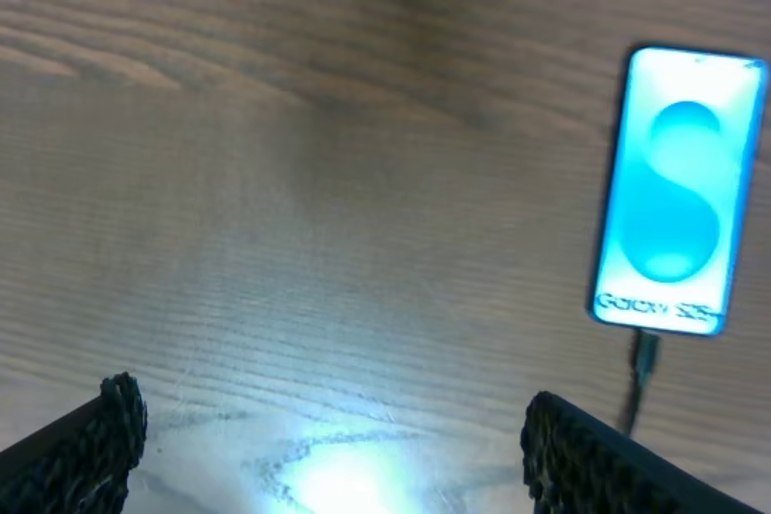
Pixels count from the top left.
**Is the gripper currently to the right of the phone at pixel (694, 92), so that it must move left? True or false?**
False.

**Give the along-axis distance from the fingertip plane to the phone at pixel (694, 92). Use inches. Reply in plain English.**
Ignoring sideways offset, the phone at pixel (694, 92) is ahead of the fingertips along the tool axis by 8.0 in.

